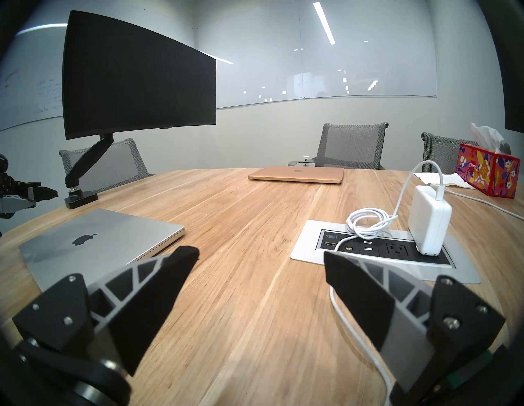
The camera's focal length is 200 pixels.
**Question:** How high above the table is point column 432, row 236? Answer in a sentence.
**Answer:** Its height is 1.3 in.

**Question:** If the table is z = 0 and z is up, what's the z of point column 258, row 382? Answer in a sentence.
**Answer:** Its height is 0.0 in.

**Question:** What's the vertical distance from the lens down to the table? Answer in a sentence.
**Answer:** The camera is at 6.6 in.

